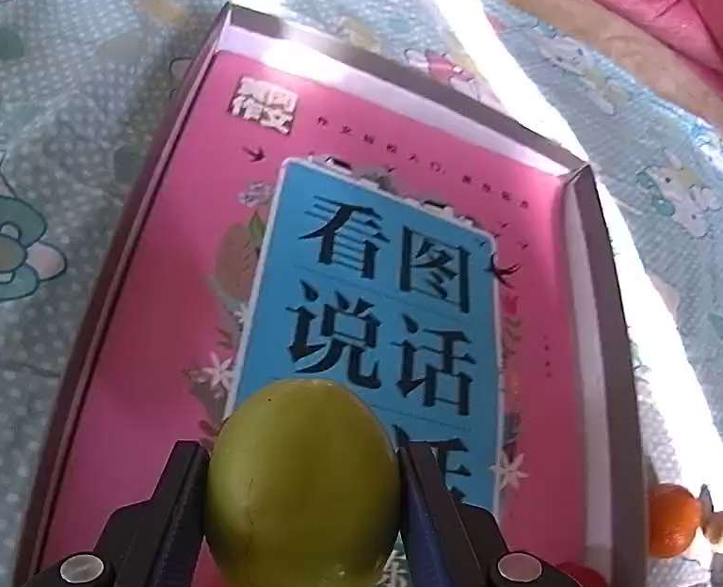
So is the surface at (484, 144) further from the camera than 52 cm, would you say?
no
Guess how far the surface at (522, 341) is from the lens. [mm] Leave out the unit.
268
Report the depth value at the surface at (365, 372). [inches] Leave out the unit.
9
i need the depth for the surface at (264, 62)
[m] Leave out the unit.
0.28
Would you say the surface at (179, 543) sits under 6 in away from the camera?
yes
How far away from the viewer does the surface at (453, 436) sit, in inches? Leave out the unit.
9
